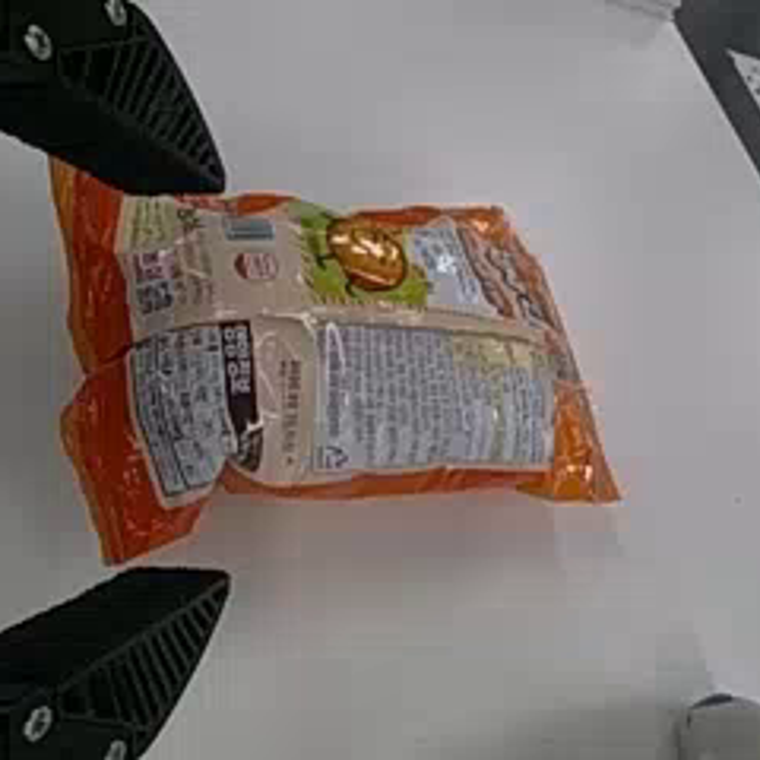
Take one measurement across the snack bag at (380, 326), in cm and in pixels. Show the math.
Real size: about 21.1 cm
Edge pixels: (81, 364), (556, 304)
Size in the image = sqrt((556 - 81)^2 + (364 - 304)^2) = 479 px
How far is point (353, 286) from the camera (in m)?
0.259
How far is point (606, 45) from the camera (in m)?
0.605
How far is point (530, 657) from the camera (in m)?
0.299
